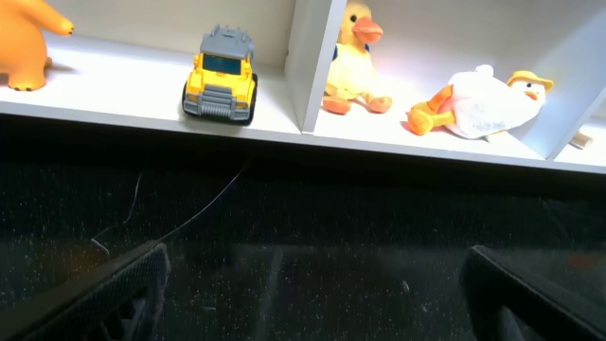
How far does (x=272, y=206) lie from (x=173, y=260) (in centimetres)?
11.6

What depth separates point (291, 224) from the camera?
323 mm

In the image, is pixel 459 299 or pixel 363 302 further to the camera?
pixel 459 299

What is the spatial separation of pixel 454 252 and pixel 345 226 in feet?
0.41

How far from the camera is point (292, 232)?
31.5 cm

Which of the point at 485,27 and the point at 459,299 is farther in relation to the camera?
the point at 485,27

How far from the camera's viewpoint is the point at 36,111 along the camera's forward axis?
252mm

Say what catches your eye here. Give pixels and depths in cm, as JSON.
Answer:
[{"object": "yellow plush duck", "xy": [352, 59], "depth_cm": 35.6}, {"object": "yellow truck", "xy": [220, 78], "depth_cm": 25.9}, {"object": "white plush duck", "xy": [483, 102], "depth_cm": 34.0}]

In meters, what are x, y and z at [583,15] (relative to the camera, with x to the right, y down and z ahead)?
(0.321, -0.173, 0.341)

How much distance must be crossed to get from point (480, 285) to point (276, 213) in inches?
10.09

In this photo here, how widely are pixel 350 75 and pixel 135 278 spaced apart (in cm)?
32.6

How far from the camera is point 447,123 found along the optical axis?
35.7 centimetres

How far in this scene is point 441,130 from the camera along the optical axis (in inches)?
14.71

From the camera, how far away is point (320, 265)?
28.7 cm

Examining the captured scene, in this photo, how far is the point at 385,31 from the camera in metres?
0.40

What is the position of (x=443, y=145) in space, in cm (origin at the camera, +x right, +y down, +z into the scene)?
(16.5, -2.9, 34.4)

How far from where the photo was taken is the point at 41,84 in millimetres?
272

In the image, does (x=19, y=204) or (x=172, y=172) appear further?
(x=172, y=172)
